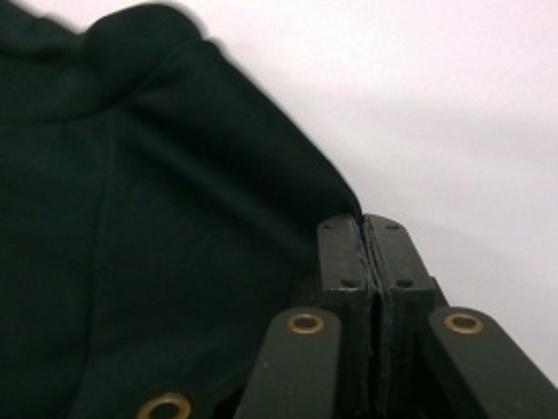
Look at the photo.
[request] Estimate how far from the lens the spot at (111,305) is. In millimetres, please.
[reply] The depth is 119mm.
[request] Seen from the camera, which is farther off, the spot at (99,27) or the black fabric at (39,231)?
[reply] The spot at (99,27) is the farther one.
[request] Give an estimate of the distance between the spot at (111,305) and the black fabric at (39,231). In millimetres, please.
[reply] ~45mm
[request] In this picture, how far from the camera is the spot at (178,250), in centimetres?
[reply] Around 12.7cm.
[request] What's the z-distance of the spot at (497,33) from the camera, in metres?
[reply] It's roughly 0.158m from the lens.
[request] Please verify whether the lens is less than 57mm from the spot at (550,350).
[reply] no
